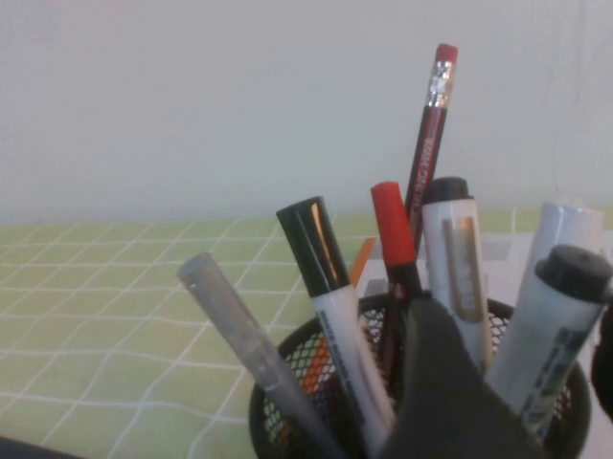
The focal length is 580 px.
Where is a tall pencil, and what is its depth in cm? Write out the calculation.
Position in the image: (428, 134)
Opposite edges: (410, 228), (449, 45)
Size in the image = sqrt((449 - 410)**2 + (228 - 45)**2) = 187 px
Actual size ~ 6.1 cm
Distance = focal length * actual size / size in the image = 580 * 6.1 / 187 = 18.9 cm
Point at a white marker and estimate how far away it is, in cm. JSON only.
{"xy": [565, 310], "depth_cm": 12.3}
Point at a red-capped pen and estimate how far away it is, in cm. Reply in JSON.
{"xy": [395, 230], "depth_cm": 18.5}
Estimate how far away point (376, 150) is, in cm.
48.6
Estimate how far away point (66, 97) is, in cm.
55.9
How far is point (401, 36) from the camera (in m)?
0.43
